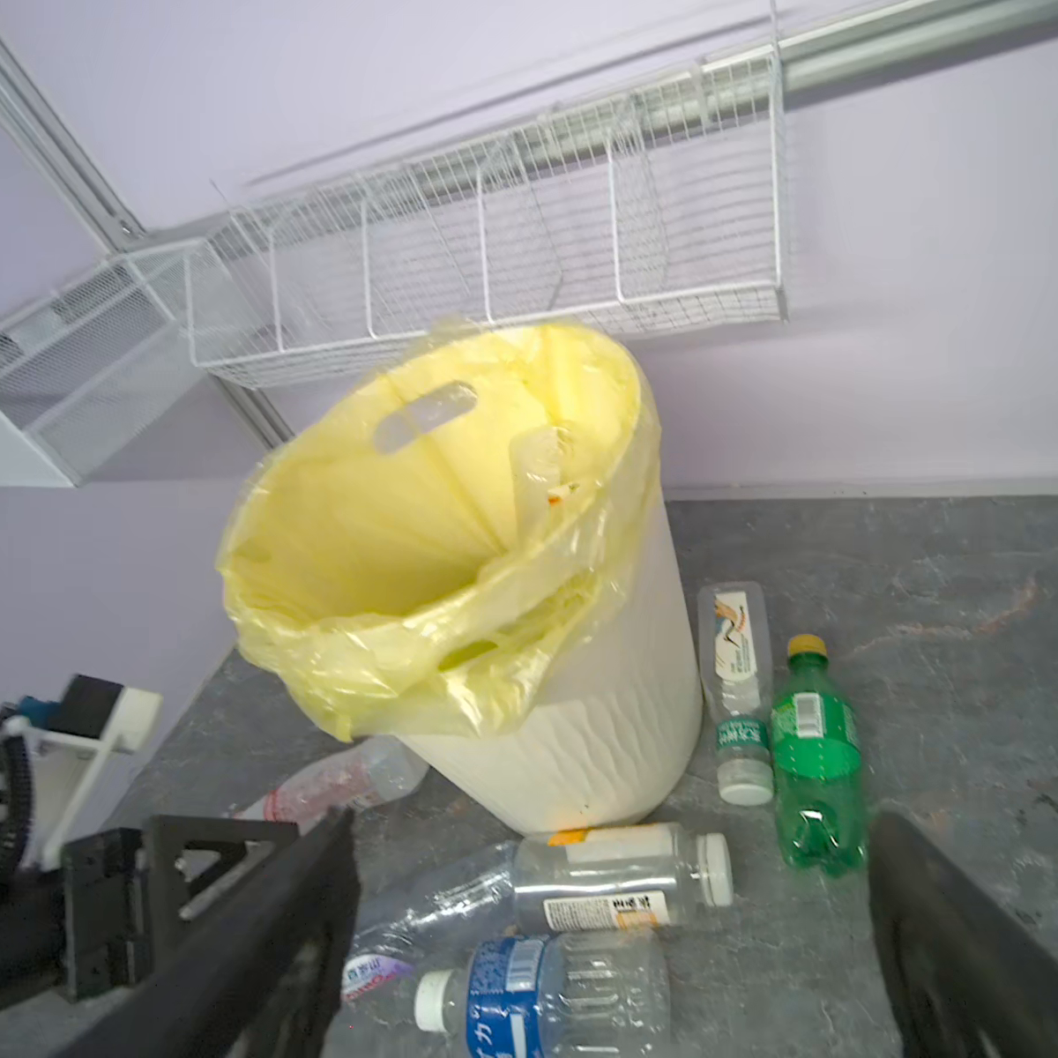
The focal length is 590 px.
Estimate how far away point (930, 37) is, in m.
0.383
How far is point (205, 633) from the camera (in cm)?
79.3
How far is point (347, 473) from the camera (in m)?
0.441
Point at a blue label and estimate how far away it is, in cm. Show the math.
Location: (509, 967)
Edge pixels: (468, 996), (535, 999)
Size in pixels = √((535 − 468)² + (999 − 996)²) = 67 px
True size ≈ 4.3 cm
Distance = focal length × true size / size in pixels = 590 × 4.3 / 67 = 37.9 cm
